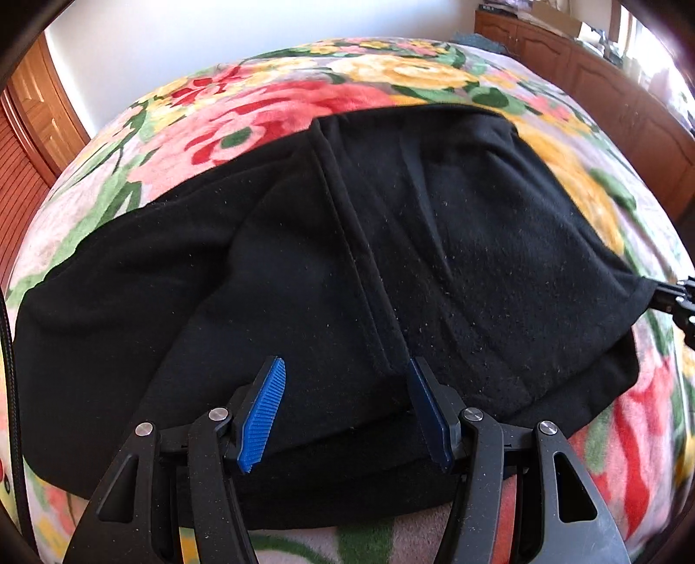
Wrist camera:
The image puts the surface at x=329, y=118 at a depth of 172 mm.
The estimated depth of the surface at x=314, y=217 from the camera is 141 mm.
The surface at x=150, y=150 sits 293 mm from the camera.
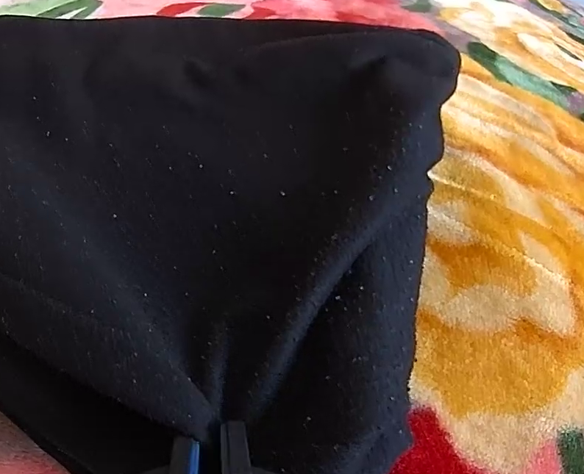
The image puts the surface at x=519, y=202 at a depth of 236 mm.
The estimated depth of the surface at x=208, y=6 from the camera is 423 mm.
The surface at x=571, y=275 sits 203 mm from the camera.
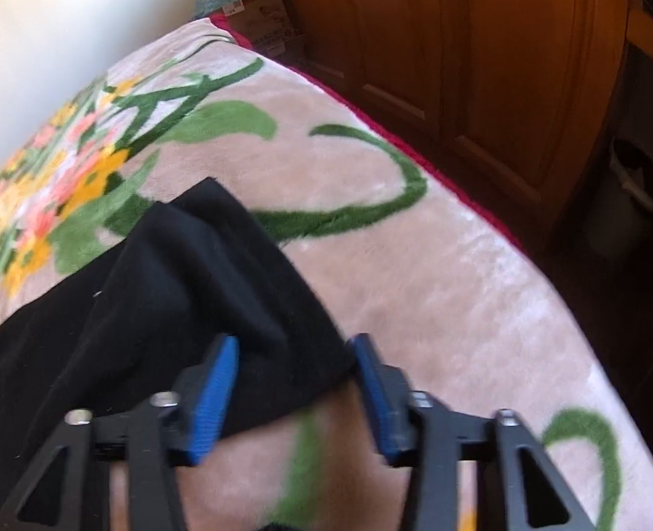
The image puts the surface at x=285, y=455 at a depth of 99 mm.
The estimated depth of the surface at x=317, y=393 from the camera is 108 mm.
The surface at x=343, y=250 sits 154 mm from the camera.
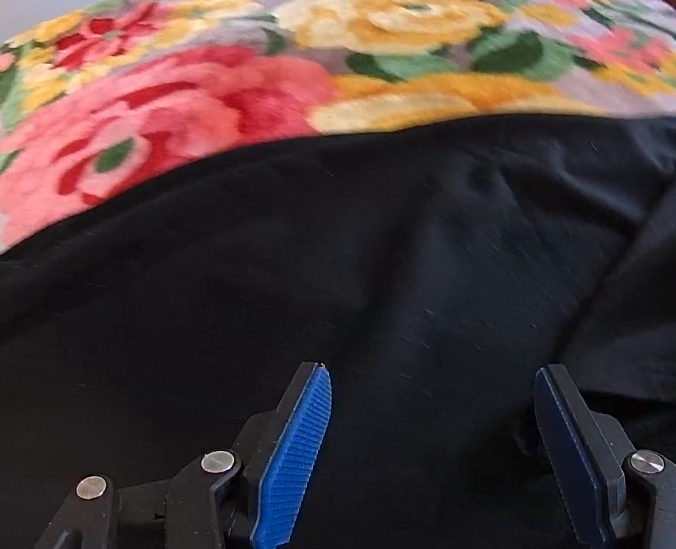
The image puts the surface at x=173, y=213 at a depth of 267 mm.
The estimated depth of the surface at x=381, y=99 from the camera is 338 mm.
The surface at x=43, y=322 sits 219 mm from the camera.
